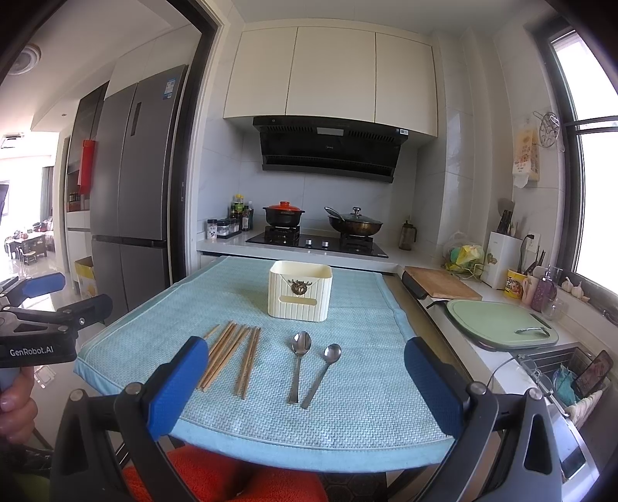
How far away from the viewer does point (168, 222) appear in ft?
3.535

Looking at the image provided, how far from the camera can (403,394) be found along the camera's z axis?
1.206 feet

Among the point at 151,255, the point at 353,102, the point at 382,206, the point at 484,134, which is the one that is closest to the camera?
the point at 484,134

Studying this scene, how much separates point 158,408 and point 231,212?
61.71 inches

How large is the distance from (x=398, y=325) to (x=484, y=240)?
0.726 m

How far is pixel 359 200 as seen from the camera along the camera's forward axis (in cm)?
156.9

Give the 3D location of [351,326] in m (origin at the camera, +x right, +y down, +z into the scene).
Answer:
(0.122, 0.156, 0.611)

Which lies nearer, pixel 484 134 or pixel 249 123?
pixel 484 134

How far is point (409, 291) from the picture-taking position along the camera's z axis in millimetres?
901

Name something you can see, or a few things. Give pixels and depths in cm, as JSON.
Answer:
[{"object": "chopsticks", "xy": [225, 358], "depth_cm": 42.8}]

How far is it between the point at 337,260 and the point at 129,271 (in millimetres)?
1264

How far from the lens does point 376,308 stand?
0.719 meters

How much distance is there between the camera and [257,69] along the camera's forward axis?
3.410 feet

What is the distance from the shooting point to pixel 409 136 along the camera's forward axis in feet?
3.866

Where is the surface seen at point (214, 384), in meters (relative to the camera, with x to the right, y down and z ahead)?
(-0.160, 0.205, 0.360)

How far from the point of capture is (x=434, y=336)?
575mm

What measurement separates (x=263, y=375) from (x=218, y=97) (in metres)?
1.378

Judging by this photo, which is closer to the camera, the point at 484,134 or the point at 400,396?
the point at 400,396
